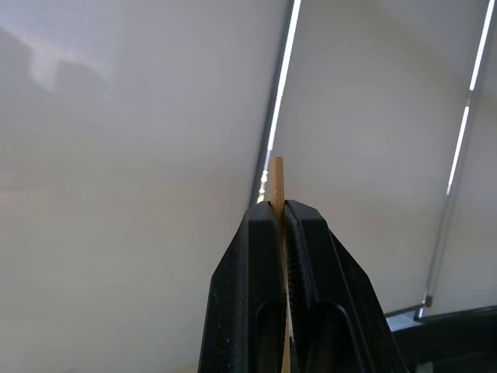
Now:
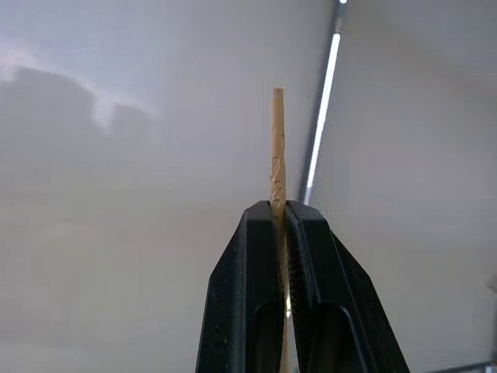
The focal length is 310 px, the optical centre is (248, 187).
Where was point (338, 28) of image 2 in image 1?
out of view
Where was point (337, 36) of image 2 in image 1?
out of view
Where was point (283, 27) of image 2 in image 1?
out of view
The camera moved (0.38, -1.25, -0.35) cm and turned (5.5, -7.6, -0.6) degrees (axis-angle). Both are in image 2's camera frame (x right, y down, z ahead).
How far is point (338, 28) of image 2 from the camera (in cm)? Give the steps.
Match in image 1: out of view, so can't triangulate
Estimated depth ≈ 76.9 cm
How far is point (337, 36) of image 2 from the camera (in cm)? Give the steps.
Match in image 1: out of view, so can't triangulate
Estimated depth ≈ 76.8 cm
